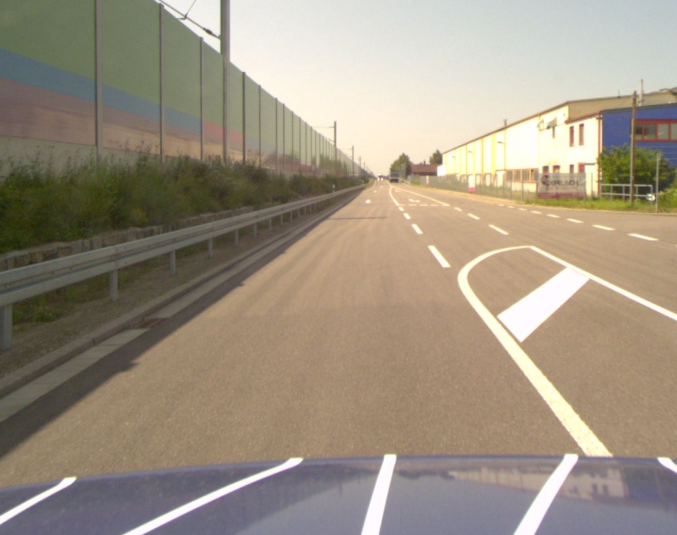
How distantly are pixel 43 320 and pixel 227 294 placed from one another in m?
2.42

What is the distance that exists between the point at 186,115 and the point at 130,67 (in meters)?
4.19

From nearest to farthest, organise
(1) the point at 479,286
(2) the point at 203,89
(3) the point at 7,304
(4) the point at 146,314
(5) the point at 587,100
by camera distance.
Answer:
(3) the point at 7,304
(4) the point at 146,314
(1) the point at 479,286
(2) the point at 203,89
(5) the point at 587,100

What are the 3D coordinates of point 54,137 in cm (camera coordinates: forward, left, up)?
(1120, 567, 269)

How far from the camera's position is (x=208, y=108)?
20.5 metres

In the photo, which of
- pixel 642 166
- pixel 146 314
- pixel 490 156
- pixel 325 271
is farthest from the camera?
pixel 490 156

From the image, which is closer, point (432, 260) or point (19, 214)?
point (19, 214)

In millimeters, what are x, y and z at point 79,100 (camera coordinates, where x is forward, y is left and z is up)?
(11966, 5629, 3708)

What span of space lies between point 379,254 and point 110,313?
6.22 metres

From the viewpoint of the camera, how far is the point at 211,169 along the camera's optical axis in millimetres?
18474

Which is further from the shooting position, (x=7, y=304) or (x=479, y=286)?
(x=479, y=286)

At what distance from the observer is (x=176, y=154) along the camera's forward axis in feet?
57.5

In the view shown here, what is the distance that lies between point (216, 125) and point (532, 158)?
41838 mm

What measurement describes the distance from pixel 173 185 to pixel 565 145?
3826 cm

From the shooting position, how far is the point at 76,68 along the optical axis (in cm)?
1170

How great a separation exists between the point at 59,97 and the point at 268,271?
569 cm

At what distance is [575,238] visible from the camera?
15101mm

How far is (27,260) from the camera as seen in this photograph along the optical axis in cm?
835

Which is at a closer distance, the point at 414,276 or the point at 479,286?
the point at 479,286

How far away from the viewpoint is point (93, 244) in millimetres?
9926

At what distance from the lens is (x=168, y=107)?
16763 millimetres

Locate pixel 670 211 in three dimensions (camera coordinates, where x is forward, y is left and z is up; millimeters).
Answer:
(25950, -17217, 2814)

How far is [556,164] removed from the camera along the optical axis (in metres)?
46.4
